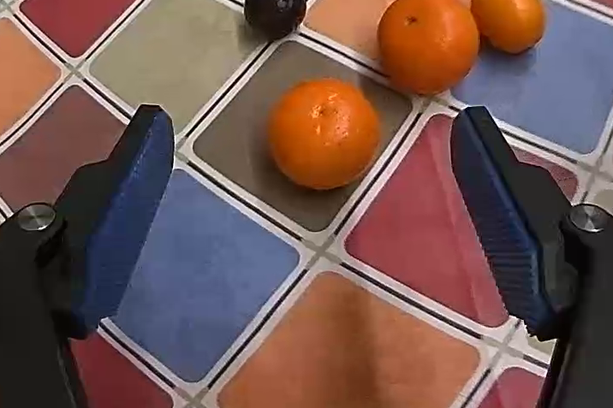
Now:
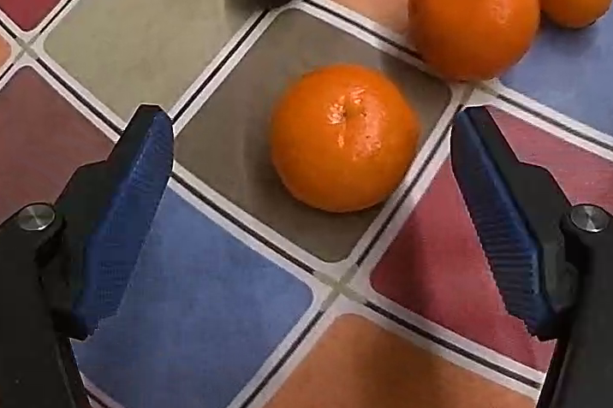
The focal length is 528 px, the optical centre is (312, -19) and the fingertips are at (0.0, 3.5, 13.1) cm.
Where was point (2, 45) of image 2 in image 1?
[53, 68]
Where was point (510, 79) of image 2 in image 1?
[460, 93]
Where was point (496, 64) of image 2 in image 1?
[444, 81]
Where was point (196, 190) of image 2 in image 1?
[211, 177]
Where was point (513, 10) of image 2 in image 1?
[454, 38]
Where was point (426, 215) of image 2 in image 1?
[392, 196]
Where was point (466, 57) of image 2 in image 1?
[421, 76]
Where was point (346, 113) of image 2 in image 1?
[323, 110]
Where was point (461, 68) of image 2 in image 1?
[418, 84]
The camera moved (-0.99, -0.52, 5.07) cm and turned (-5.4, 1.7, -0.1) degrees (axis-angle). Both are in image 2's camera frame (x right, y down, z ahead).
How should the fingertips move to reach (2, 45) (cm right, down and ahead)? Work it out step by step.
Match in image 1: (53, 68)
Lens distortion: too large to triangulate
Depth ≈ 19.2 cm
Right of the camera ≈ -12.9 cm
Down from the camera ≈ 2.7 cm
From the fingertips = (right, down, depth) - fingertips = (-12.9, 2.7, 19.2) - (0.0, 3.5, 13.1) = (-12.9, -0.8, 6.1) cm
Between the fingers? no
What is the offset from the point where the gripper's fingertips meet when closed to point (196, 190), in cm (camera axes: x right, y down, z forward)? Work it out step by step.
Match in image 1: (211, 177)
Lens distortion: large, but it mostly cancels out here
Without the rotation = (211, 177) rotated by (5.4, -1.7, 0.1) degrees = (198, 123)
Shift in y = 123 - 190 = -67 px
Pixels from centre = 123 - (-19) = 142 px
Depth = (focal length × move down - pixels from centre × move ahead) / shift = (528 × (-0.52) - 142 × 5.07) / (-67) = (-274.56 - 719.94) / (-67) = -994.5 / (-67) = 14.8 cm
Right of the camera ≈ -3.5 cm
Down from the camera ≈ 6.4 cm
From the fingertips = (right, down, depth) - fingertips = (-3.5, 6.4, 14.8) - (0.0, 3.5, 13.1) = (-3.5, 2.9, 1.7) cm
Between the fingers? no
